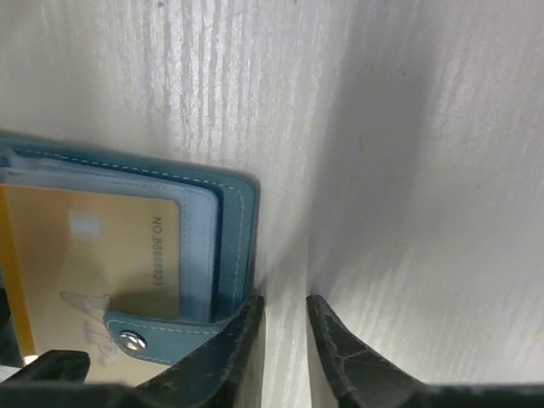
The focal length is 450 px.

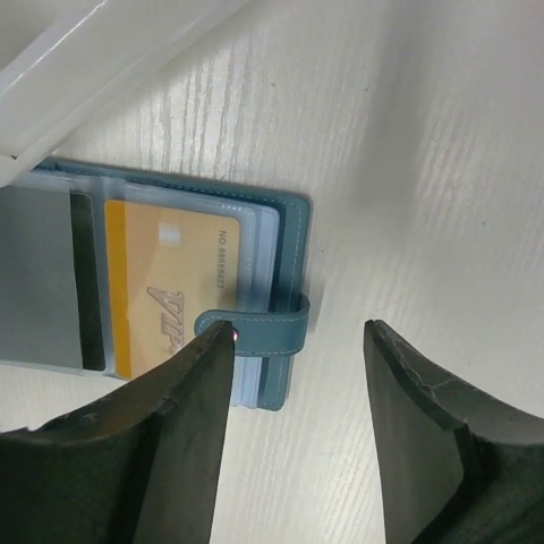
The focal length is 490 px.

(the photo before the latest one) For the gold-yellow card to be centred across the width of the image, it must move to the right.
